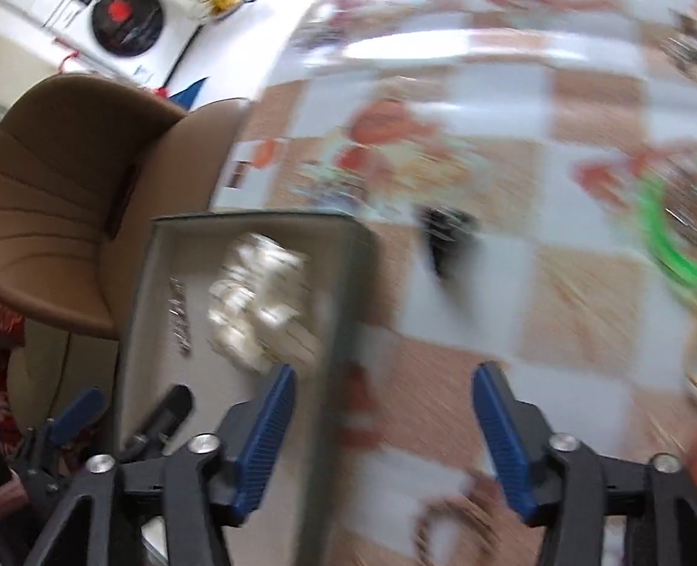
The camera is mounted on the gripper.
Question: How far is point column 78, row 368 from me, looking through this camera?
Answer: 106.2 cm

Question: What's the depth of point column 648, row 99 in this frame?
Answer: 15.4 cm

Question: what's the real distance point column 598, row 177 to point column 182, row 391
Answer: 25.7 cm

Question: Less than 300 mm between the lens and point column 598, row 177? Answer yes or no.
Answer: yes

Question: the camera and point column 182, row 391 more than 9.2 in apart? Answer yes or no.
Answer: no

